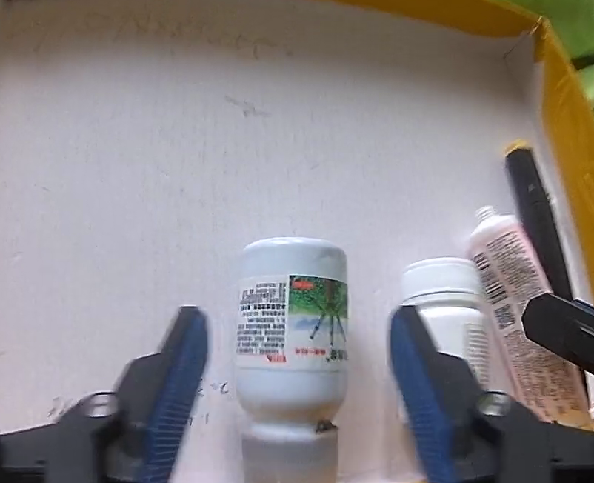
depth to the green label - 12.2cm
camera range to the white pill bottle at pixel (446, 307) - 14.9cm
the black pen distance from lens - 20.3cm
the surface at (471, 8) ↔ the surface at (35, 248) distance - 24.6cm
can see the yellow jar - No
